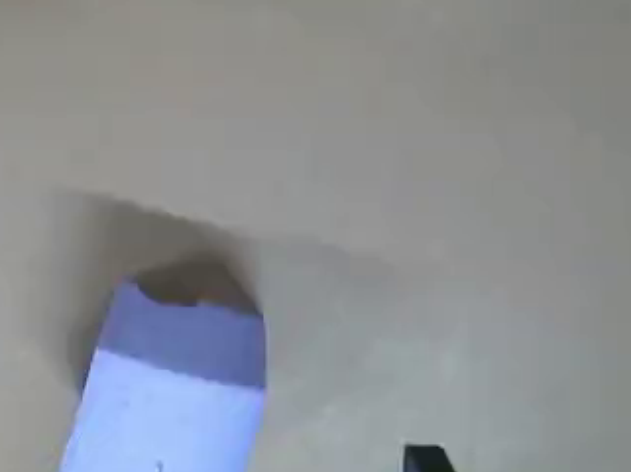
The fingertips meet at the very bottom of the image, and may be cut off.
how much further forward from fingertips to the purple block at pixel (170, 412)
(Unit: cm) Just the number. 7.4
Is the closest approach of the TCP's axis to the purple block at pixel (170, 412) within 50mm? yes
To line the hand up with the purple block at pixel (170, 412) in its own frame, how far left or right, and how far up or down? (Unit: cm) left: 0.9; down: 2.3
